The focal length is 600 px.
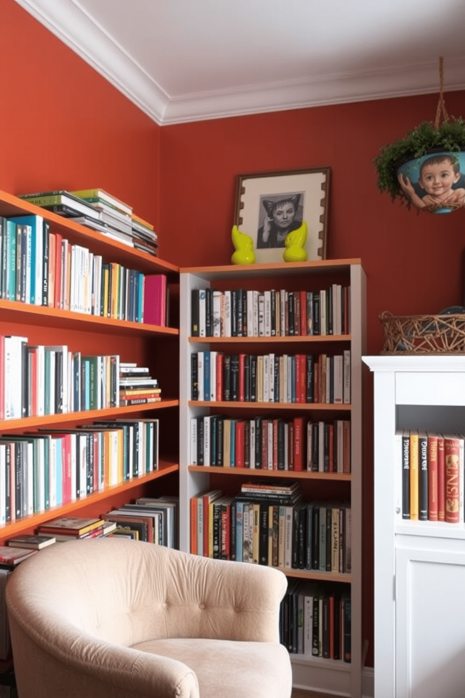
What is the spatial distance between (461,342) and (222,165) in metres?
1.59

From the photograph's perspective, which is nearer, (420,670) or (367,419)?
(420,670)

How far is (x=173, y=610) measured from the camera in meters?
2.00

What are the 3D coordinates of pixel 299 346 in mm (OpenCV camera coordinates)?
(326, -10, 2906)

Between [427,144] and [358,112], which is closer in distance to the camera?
[427,144]

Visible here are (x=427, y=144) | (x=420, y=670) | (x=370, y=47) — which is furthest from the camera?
(x=370, y=47)

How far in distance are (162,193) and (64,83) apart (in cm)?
90

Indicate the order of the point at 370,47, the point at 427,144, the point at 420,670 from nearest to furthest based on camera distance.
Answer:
1. the point at 427,144
2. the point at 420,670
3. the point at 370,47

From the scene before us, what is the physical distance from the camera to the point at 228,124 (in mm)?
3082

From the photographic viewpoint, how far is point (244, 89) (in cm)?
296

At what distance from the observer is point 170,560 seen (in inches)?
80.7

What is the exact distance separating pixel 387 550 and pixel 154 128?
235 cm

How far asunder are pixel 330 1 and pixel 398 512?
1.95 meters

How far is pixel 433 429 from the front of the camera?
2.67 meters

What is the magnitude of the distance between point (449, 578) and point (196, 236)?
6.51 feet

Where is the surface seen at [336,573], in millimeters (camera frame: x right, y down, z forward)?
(446, 960, 2547)

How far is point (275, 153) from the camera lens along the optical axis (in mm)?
3008

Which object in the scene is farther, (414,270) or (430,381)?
(414,270)

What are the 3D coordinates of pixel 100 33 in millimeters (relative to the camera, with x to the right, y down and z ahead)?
(-545, -1296, 2451)

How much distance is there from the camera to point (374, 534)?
7.34 ft

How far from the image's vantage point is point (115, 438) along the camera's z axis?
7.64 feet

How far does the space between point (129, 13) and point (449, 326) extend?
5.64ft

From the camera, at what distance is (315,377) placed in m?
2.63
